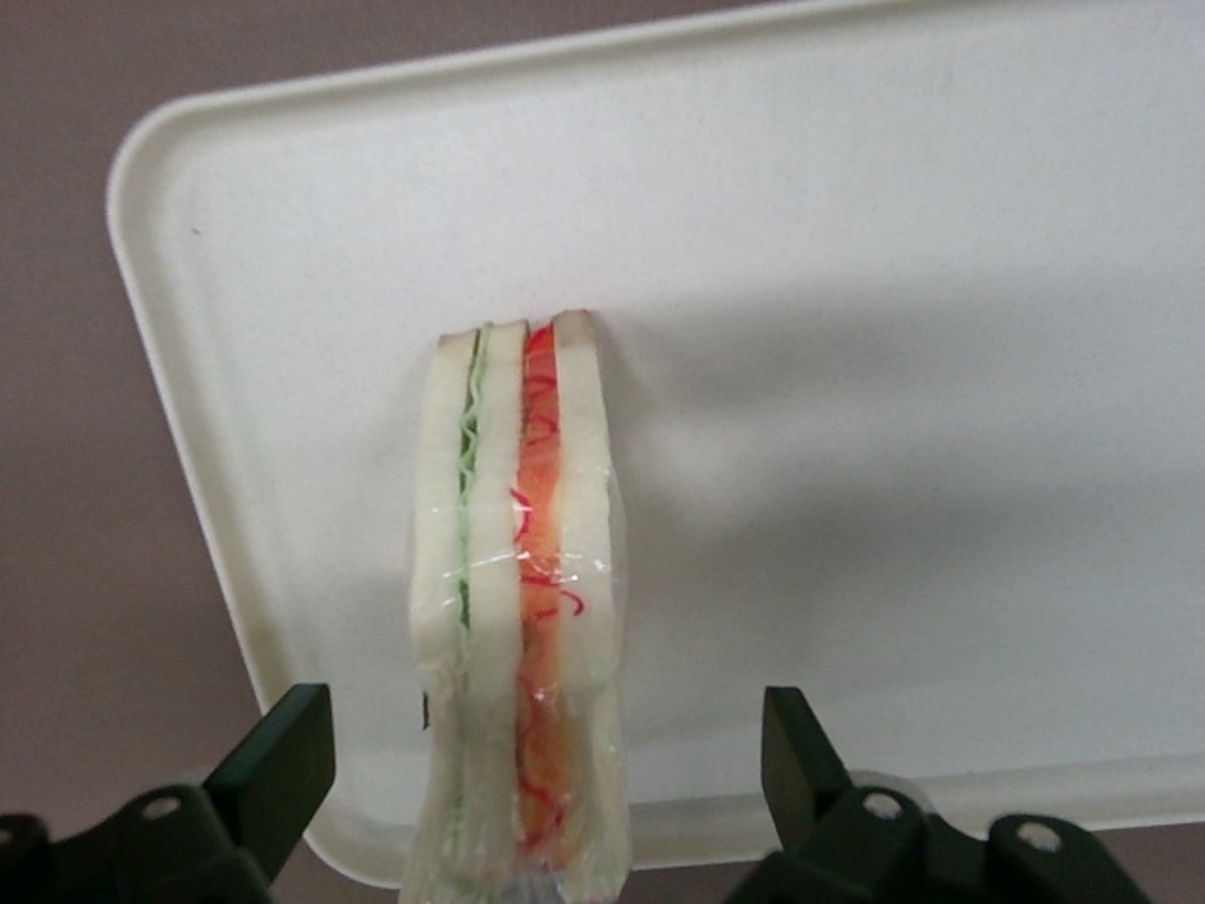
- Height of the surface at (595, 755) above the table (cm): 8.6
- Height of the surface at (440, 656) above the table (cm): 7.9
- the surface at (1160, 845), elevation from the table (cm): 0.0
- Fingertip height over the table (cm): 7.8
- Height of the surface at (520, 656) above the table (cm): 7.8
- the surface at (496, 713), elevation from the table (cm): 8.6
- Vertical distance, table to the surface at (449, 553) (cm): 6.0
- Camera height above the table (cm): 21.9
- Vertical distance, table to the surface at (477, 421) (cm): 3.1
